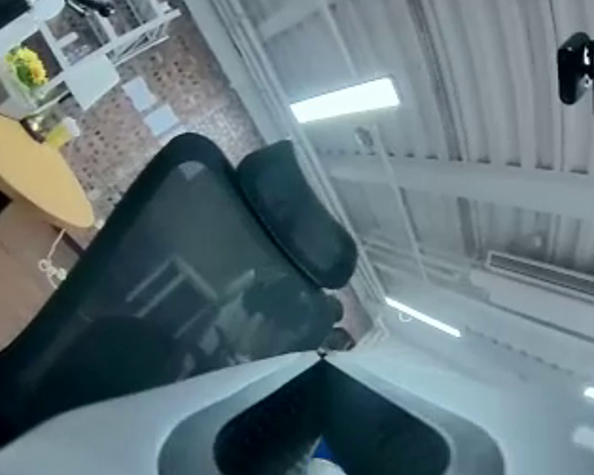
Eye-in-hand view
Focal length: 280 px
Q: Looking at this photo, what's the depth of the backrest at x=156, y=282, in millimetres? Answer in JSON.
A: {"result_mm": 378}
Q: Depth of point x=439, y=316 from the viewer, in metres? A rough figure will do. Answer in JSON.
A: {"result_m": 3.58}
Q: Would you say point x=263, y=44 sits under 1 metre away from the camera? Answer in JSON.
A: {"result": false}
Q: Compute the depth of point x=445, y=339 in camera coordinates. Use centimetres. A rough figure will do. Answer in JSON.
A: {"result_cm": 362}
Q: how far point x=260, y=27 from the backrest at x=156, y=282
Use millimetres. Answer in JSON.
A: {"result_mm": 2615}
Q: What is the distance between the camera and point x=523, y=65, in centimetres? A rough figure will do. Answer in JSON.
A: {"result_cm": 117}
